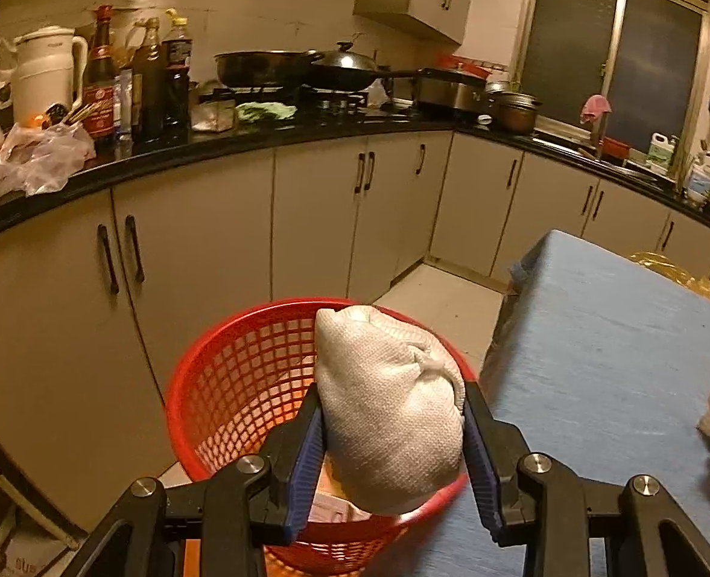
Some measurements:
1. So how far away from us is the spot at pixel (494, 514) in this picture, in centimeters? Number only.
6.3
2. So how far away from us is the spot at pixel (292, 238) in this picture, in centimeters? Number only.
94.2
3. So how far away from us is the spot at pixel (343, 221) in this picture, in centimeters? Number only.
112.1
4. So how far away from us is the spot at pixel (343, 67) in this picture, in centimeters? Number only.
110.7
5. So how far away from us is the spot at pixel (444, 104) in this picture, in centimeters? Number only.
151.8
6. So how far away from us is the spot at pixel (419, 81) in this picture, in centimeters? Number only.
155.4
